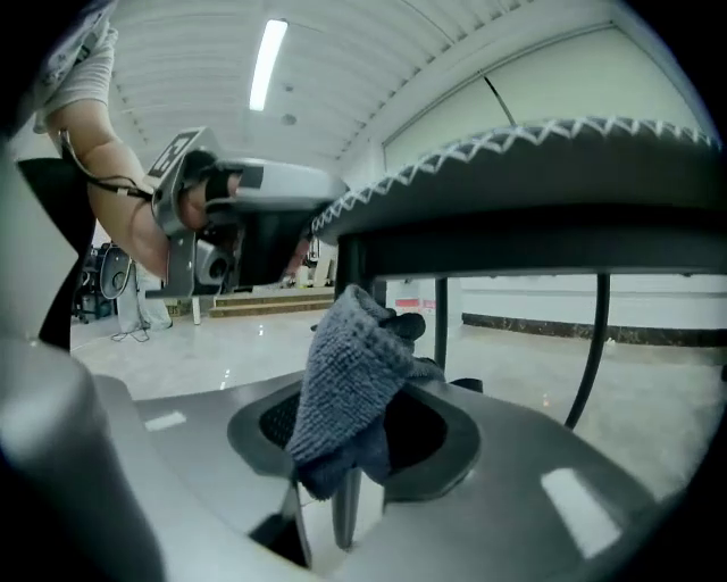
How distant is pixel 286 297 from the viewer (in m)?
2.46

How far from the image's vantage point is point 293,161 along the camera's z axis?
2.74m

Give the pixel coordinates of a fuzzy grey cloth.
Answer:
(348,374)

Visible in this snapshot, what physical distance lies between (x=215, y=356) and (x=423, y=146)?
2888mm

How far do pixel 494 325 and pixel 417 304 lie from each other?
654 mm

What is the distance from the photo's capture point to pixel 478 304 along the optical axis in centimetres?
124.7

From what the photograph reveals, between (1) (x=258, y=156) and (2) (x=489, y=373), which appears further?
(1) (x=258, y=156)

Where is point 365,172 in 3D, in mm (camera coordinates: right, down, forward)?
(52, -1878, 2471)

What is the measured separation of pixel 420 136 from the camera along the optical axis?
1749 mm

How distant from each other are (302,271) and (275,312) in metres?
2.11

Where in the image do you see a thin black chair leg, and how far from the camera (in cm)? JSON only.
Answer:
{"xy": [442, 331], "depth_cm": 37.3}

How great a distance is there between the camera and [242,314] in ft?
6.12

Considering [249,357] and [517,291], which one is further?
[517,291]

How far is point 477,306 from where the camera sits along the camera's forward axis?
125.7cm

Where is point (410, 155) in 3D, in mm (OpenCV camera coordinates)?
(660, -1806, 1943)

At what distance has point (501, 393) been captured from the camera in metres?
0.42

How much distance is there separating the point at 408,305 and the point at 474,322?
624 millimetres

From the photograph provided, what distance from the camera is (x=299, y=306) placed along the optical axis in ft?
7.45

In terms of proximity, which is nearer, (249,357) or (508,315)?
(249,357)
